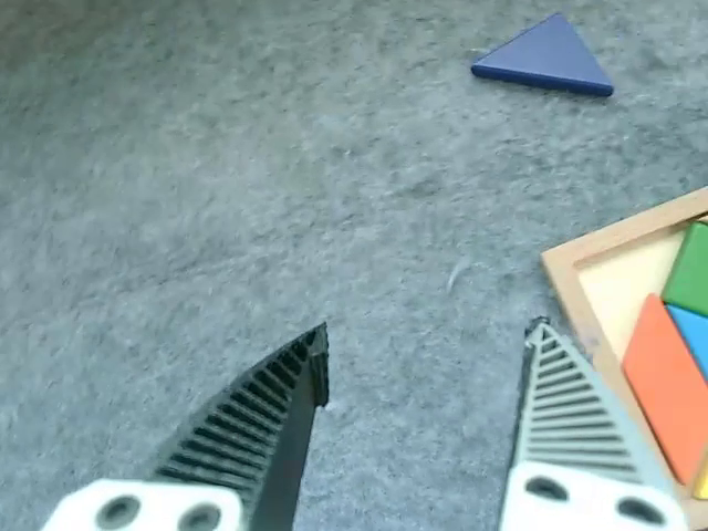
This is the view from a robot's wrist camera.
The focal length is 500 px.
The camera sees the spot at pixel (664, 122) at a depth of 222 millimeters.
From where the picture was taken, the spot at pixel (71, 104) is about 318 millimeters away.
The spot at pixel (87, 376) sits 281 millimeters from the camera.
The estimated distance from the spot at pixel (124, 232) to the spot at pixel (122, 462) is 126 millimeters.
The camera sees the spot at pixel (311, 82) at a depth of 272 millimeters.
